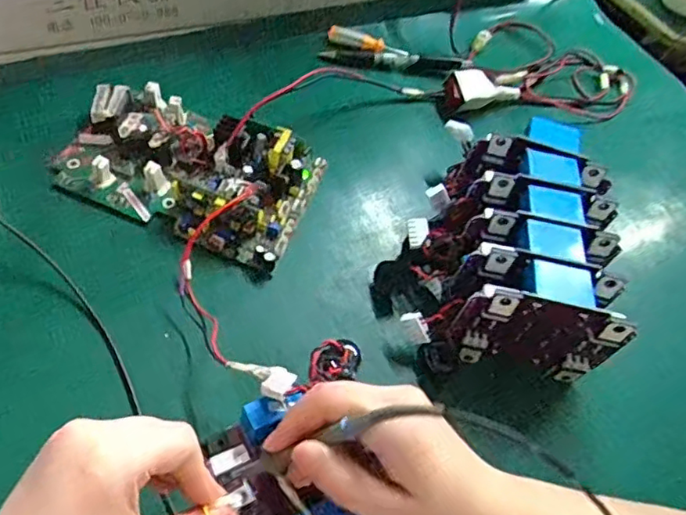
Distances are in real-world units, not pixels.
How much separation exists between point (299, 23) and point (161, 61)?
0.14m

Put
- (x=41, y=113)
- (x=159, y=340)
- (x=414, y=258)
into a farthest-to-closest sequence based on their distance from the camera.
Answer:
(x=41, y=113)
(x=414, y=258)
(x=159, y=340)

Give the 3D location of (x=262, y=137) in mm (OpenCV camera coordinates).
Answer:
(-66, -98, 476)

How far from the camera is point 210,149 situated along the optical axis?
1.559 feet

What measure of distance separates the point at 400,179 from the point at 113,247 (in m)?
0.25

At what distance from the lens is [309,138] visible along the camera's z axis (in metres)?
0.56

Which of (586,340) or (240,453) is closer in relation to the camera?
(240,453)

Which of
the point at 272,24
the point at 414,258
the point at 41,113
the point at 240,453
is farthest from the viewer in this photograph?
the point at 272,24

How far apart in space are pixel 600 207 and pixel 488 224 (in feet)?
0.26

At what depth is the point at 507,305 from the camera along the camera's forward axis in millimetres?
375

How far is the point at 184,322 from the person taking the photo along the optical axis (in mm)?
405

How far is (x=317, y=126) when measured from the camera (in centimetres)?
55.4

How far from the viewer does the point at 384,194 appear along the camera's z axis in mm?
518

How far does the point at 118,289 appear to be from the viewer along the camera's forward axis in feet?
1.35

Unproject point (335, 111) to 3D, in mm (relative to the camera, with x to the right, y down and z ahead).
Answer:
(-8, -136, 553)

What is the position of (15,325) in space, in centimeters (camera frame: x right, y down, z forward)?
(-22.9, 4.8, 39.4)

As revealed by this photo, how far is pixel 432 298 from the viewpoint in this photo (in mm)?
442

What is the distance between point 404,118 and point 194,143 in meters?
0.20

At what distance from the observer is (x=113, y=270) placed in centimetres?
41.8

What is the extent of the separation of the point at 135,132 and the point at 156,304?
13.9 centimetres

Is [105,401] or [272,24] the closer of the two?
[105,401]

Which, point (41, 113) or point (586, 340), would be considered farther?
point (41, 113)

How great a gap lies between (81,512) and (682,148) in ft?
2.16
